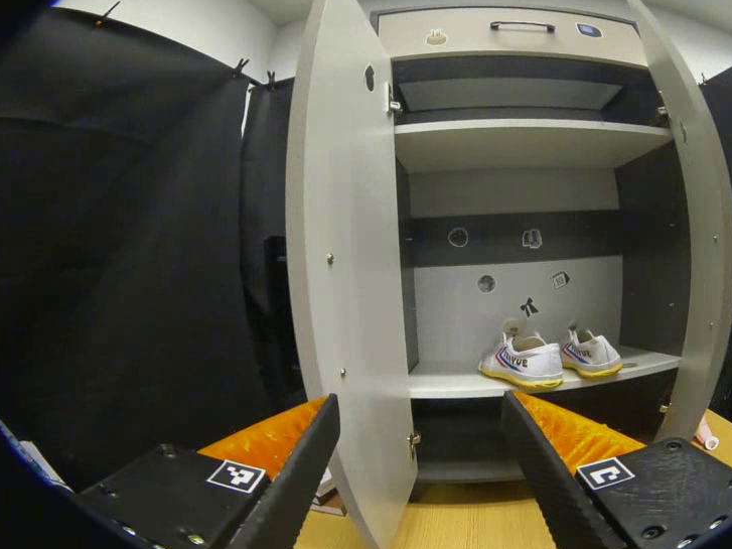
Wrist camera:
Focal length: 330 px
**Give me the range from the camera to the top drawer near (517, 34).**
35.0 cm

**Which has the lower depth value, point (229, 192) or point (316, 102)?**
point (316, 102)

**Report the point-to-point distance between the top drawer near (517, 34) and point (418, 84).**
22.4 cm

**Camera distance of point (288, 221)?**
20.5 cm

